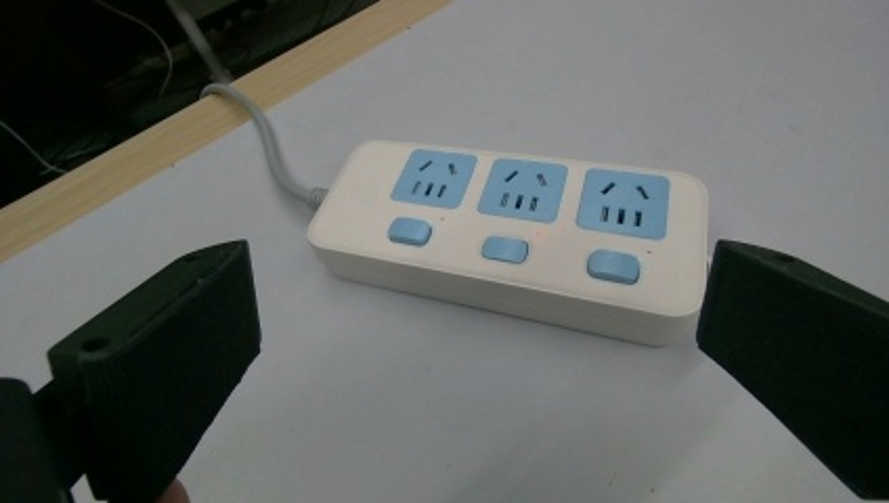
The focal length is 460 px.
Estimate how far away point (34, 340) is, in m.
0.234
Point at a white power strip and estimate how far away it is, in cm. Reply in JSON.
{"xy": [560, 242], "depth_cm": 18.2}
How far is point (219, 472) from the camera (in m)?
0.181
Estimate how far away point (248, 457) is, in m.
0.182
